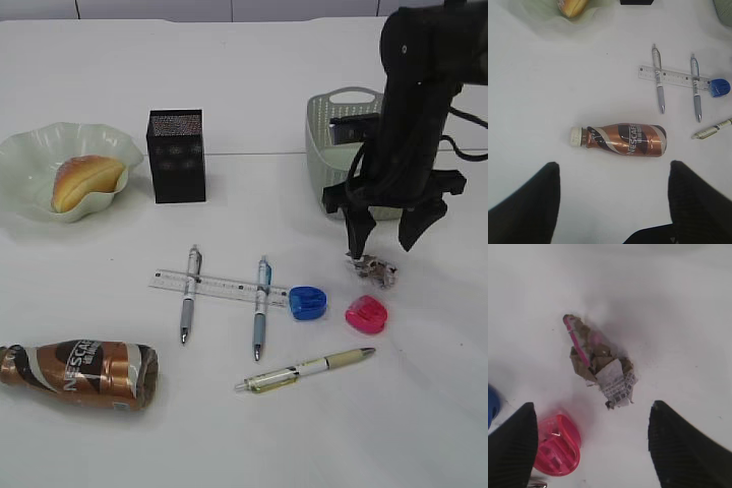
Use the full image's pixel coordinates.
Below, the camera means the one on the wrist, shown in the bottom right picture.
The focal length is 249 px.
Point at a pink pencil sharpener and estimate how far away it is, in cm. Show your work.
Location: (557, 445)
Edges: (555, 476), (562, 413)
Size in the image = sqrt((562 - 555)^2 + (476 - 413)^2) = 63 px
Actual size ≈ 4.6 cm
Distance from the camera = focal length * actual size / size in the image = 249 * 4.6 / 63 = 18.2 cm
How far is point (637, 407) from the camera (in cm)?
18.1
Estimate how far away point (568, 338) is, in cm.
16.5
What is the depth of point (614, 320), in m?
0.16
